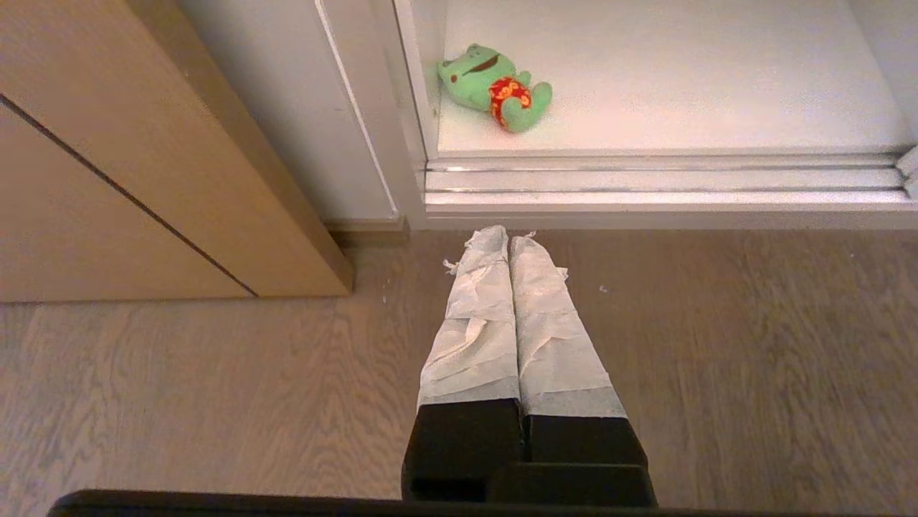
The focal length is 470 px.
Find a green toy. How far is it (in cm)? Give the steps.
Position in the image: (485, 85)
Edges: (448, 60), (542, 114)
Size in the image = √((542 − 448)² + (114 − 60)²) = 108 px
True size ≈ 18.0 cm
Depth = focal length × true size ÷ size in the image = 470 × 18.0 ÷ 108 = 78.3 cm
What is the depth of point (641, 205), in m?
0.746
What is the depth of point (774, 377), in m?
0.681
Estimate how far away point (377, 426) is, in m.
0.689
